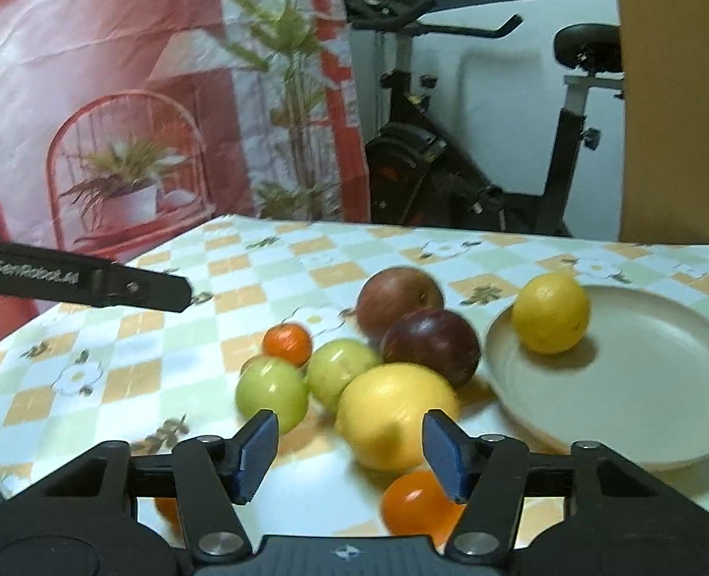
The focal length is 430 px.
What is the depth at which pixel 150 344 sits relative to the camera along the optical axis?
37.5cm

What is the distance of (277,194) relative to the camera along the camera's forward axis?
1181 mm

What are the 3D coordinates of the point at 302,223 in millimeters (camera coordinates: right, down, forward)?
(-79, -99, 664)

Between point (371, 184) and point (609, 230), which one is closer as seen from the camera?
point (609, 230)

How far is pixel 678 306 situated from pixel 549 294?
12.7 centimetres

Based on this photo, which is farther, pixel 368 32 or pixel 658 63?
pixel 368 32

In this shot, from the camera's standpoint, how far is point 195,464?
0.262ft

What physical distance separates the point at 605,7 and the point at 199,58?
109.0 centimetres

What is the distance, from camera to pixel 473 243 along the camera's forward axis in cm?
51.0

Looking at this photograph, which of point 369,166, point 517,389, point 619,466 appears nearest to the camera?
point 619,466

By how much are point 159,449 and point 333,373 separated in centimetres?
12.7

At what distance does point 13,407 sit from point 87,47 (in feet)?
2.825

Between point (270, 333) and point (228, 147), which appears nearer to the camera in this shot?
point (270, 333)

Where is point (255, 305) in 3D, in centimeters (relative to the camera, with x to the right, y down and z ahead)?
(-9.8, 1.7, 42.5)

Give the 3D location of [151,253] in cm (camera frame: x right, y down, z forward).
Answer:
(-31.9, -5.8, 63.5)

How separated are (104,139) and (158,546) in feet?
3.430

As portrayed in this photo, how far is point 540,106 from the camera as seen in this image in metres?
1.168

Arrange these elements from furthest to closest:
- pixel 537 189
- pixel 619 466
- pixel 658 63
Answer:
pixel 537 189, pixel 658 63, pixel 619 466

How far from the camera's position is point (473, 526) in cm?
6.0

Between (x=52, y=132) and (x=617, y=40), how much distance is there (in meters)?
1.200

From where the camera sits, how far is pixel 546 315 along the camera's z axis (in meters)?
0.262

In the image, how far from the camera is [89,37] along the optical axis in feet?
2.434

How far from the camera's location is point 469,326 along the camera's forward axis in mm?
253
